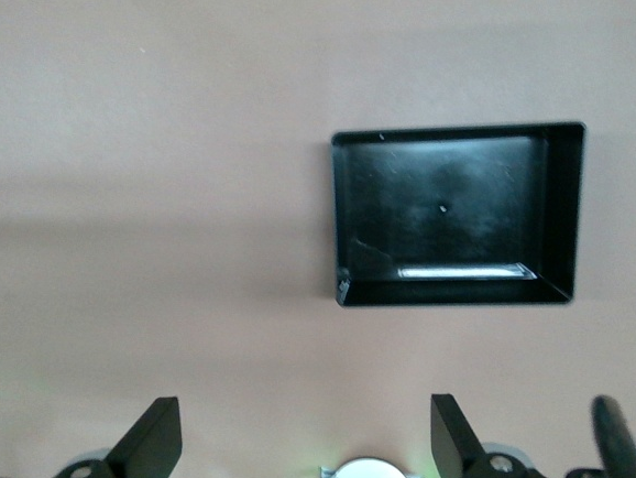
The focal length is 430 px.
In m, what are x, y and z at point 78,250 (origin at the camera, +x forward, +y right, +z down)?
(0.756, -0.418, 0.020)

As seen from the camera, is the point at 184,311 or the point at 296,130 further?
the point at 184,311

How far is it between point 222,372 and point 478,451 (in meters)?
0.710

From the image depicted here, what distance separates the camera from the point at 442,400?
0.137 meters

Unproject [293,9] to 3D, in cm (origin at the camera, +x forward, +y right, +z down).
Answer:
(63.0, -3.6, -33.8)

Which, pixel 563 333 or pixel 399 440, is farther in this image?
pixel 399 440

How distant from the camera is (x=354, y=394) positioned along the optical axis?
735mm

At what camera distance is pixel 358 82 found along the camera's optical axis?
63.7cm

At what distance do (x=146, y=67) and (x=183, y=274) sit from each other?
0.337 metres

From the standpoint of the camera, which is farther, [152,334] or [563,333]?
[152,334]

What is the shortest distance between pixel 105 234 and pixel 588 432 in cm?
88.7

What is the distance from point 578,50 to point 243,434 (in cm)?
82.8

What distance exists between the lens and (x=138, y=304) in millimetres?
760

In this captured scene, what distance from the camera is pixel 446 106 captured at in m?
0.626

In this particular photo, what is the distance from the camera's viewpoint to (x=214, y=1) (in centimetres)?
64.4

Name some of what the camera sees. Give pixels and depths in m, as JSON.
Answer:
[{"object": "black box", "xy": [568, 212], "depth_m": 0.596}]

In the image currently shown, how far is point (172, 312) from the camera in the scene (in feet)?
2.473

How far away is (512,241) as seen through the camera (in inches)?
25.53
